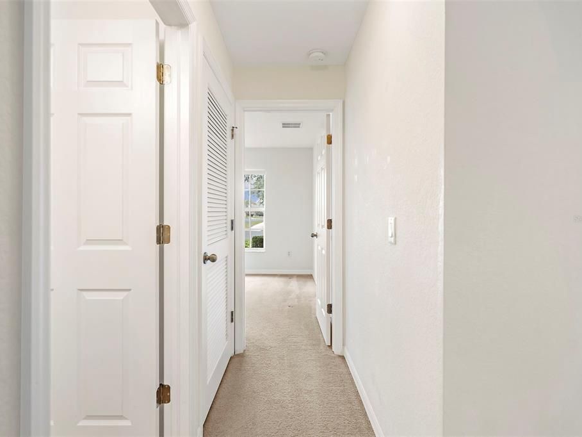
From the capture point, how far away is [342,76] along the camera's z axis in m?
2.96

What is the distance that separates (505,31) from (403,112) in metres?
0.45

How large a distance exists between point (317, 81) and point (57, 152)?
206cm

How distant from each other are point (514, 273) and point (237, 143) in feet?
7.41

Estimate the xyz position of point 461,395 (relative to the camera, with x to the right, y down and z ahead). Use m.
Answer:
(0.48, 0.50, 1.05)

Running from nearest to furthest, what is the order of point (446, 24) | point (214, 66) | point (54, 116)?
point (446, 24) → point (54, 116) → point (214, 66)

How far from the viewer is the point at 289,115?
15.3 feet

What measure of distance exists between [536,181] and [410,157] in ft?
1.37

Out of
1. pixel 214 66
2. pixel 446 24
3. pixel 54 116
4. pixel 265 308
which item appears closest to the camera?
pixel 446 24

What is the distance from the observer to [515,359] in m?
1.05

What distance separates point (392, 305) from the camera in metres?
1.60

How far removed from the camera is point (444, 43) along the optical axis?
3.40 ft

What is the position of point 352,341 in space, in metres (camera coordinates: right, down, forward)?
(0.44, 0.88, 2.61)

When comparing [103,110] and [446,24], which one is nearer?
[446,24]

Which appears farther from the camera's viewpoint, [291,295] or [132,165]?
[291,295]

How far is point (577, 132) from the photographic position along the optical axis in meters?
1.06

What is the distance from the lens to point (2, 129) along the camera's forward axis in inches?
20.1

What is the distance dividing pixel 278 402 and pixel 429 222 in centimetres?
160

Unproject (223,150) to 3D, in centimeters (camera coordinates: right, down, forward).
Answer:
(-46, -46, 248)

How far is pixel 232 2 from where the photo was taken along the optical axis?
207cm

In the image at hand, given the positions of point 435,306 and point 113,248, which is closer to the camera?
point 435,306

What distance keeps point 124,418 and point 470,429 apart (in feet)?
4.49

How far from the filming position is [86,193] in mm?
1531
